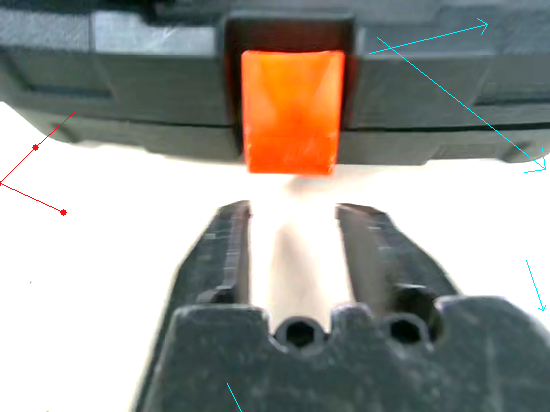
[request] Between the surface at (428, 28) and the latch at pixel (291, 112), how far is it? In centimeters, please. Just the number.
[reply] 4.0
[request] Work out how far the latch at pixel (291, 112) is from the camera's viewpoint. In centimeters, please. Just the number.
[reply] 9.1
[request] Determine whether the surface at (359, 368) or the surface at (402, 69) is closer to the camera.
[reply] surface at (359, 368)
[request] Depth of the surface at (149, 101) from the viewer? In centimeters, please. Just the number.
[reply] 10.3
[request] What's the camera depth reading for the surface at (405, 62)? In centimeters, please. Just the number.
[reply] 8.7
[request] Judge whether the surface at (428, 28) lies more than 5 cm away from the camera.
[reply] Yes
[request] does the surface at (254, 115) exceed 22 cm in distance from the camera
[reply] No
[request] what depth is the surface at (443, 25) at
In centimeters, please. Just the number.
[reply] 8.6
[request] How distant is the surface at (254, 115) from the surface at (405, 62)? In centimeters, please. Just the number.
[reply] 4.1
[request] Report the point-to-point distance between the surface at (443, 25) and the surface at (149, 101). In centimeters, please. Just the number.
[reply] 8.3
